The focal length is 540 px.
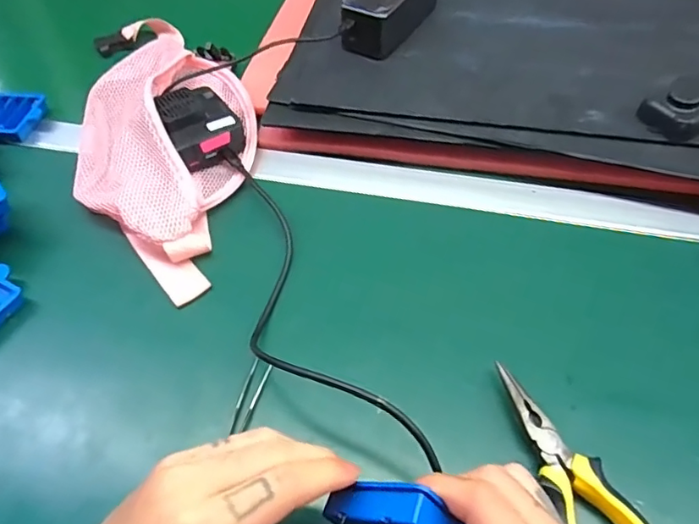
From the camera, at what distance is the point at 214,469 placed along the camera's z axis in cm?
23.7

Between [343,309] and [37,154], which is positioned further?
[37,154]

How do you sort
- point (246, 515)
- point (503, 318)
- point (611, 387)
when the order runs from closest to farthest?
point (246, 515) → point (611, 387) → point (503, 318)

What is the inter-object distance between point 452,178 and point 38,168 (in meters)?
0.392

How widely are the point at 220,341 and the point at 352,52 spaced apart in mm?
321

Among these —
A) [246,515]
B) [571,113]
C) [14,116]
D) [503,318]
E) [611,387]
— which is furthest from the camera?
[14,116]

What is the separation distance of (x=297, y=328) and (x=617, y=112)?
1.114 ft

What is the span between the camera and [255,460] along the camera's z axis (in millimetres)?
249

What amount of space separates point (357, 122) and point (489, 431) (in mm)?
287

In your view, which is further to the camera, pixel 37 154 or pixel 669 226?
pixel 37 154

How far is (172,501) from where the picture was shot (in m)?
0.225

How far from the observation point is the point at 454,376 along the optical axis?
0.393m

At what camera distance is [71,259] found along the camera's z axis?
17.23 inches

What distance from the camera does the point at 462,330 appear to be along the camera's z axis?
419 millimetres

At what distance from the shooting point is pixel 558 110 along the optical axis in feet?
1.572

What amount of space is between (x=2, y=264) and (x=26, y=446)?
0.153m

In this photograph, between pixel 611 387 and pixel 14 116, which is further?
pixel 14 116

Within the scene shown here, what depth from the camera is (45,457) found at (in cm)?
35.2

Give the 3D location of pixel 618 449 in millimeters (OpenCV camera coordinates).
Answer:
(172, 119, 352)

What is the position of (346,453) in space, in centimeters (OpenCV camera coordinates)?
(-0.2, 12.4, 35.7)

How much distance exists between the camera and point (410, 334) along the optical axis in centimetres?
41.9

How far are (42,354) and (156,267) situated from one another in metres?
0.101

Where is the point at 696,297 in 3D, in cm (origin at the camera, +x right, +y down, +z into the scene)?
(26.8, 2.7, 42.0)
